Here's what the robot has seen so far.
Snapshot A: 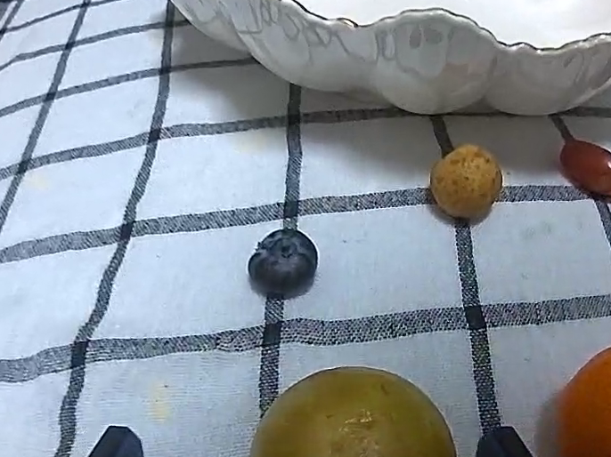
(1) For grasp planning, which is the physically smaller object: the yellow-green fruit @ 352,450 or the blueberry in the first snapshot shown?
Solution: blueberry
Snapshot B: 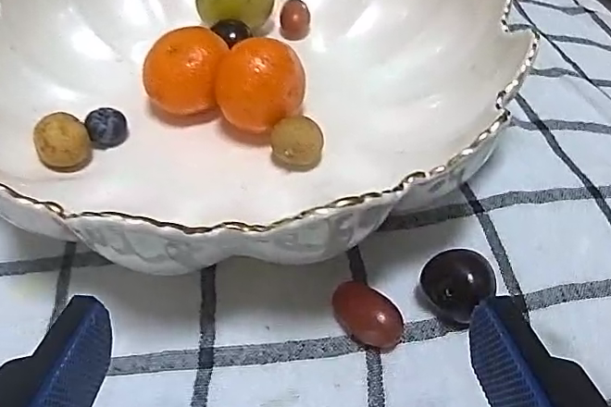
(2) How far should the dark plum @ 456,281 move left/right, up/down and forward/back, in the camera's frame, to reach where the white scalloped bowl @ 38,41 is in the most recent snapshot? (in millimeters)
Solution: left by 205, up by 111 and forward by 113
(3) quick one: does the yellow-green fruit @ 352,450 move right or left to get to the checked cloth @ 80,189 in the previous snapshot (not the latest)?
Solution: left
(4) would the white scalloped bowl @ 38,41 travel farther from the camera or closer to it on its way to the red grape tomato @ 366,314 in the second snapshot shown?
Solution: closer
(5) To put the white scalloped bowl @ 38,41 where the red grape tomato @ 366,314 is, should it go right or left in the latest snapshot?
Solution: right
